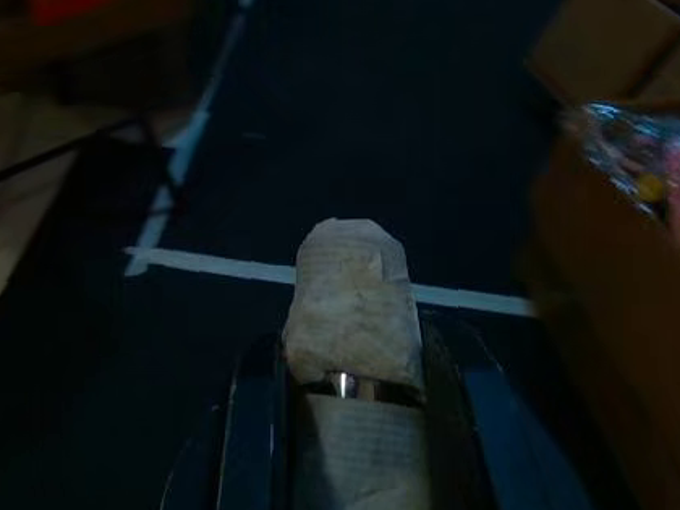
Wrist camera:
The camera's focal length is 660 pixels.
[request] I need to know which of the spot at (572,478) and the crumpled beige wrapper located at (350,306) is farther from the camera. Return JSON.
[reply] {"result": "crumpled beige wrapper located at (350,306)"}
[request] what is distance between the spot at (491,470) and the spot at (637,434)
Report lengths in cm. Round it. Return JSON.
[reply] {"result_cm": 86}
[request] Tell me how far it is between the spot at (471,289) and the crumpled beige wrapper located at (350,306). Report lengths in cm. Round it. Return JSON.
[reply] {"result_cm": 100}
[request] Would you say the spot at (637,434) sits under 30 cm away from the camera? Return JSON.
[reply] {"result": false}
